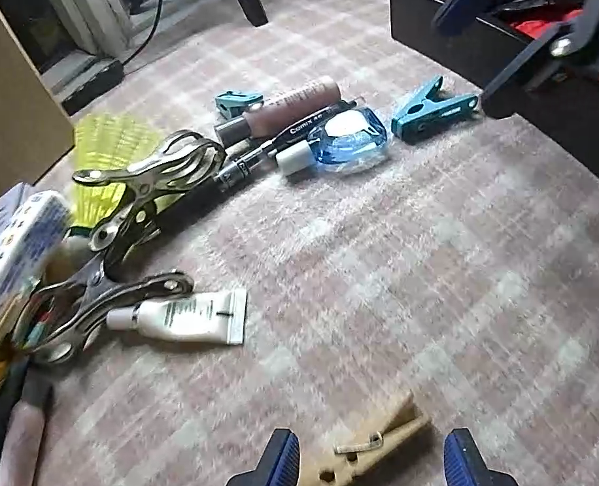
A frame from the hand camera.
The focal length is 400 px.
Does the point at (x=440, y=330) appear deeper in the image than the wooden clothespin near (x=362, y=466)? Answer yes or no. Yes
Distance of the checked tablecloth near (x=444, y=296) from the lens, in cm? Seen from the camera, the checked tablecloth near (x=444, y=296) lies at a depth of 15.9 cm.
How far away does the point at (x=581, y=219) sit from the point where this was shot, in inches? The point at (x=581, y=219) has a depth from the camera of 6.5 in.
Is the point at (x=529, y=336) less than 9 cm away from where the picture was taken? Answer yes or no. No
